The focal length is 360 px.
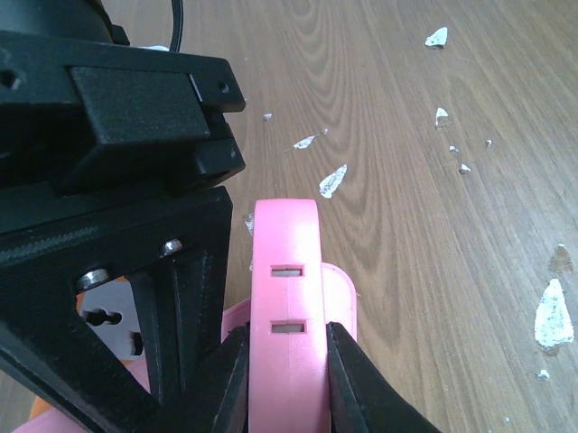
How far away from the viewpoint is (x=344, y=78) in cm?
23.1

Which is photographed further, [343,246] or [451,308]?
[343,246]

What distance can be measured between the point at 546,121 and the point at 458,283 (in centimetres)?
10.0

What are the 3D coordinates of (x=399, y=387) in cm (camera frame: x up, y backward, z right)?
(-7.1, -14.9, 4.7)

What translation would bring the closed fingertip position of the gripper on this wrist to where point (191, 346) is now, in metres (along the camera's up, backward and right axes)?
(-0.003, -0.008, -0.029)

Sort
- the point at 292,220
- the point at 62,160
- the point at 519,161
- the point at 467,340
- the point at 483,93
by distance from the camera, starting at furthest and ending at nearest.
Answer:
1. the point at 483,93
2. the point at 519,161
3. the point at 467,340
4. the point at 292,220
5. the point at 62,160

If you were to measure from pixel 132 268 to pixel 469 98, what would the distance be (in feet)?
0.650

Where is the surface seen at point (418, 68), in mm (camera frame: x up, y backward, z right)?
(95, -218, 81)

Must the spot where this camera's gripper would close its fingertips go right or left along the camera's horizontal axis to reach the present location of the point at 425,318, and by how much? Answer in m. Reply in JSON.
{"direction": "right", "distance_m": 0.061}

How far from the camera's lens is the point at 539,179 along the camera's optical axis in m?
0.170

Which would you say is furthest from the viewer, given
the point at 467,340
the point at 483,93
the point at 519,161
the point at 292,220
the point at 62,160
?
the point at 483,93

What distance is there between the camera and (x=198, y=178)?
89 millimetres

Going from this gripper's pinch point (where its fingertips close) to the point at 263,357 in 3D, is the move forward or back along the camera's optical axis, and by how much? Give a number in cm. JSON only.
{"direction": "back", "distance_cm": 2.2}

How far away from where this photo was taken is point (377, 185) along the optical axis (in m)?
0.192

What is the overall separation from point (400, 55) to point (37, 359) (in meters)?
0.240

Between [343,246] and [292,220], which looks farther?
[343,246]

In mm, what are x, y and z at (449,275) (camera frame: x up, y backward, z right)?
(-25, -162, 74)

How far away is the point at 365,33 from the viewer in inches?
9.59

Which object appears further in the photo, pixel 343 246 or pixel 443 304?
pixel 343 246

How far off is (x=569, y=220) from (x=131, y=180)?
18.1 cm

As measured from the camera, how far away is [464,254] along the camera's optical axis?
164 mm

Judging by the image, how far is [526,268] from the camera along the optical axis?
0.508ft

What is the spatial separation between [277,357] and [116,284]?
12.4 centimetres

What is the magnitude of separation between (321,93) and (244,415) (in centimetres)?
20.0

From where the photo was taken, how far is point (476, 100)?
198 mm

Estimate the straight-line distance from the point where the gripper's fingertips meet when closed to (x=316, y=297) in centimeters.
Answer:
2.5

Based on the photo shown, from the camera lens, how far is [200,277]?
4.04 inches
